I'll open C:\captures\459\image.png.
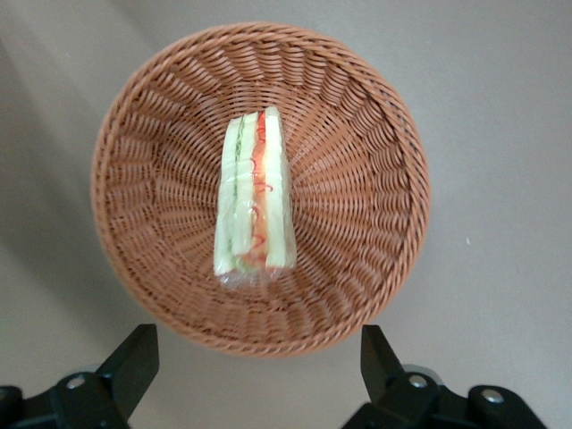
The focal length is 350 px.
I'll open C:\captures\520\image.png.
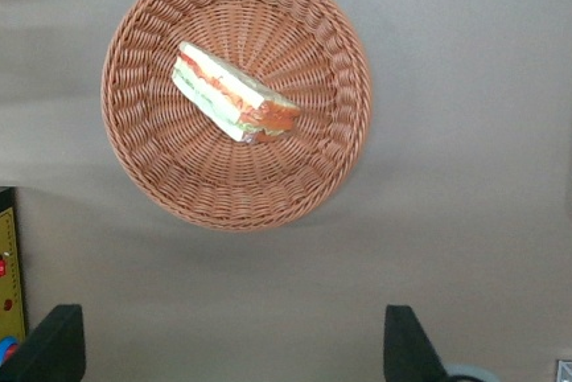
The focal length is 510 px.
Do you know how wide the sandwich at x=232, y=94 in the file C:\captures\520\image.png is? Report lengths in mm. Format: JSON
{"answer_mm": 58}
